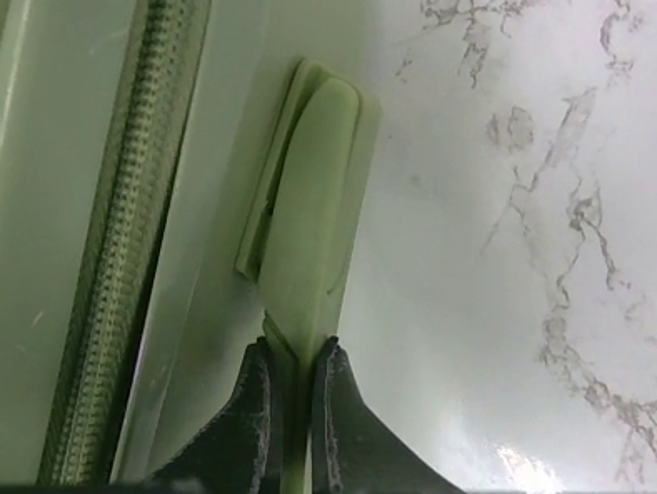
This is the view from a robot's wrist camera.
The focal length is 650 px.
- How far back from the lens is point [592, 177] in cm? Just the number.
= 18
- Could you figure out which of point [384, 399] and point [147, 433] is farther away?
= point [384, 399]
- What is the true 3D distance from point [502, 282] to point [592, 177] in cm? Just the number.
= 4
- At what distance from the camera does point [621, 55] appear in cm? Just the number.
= 17
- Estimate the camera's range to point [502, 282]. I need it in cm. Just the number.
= 19
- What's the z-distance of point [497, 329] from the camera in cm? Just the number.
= 19
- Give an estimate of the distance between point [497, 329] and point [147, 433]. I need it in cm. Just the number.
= 10
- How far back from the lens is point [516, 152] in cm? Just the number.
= 18
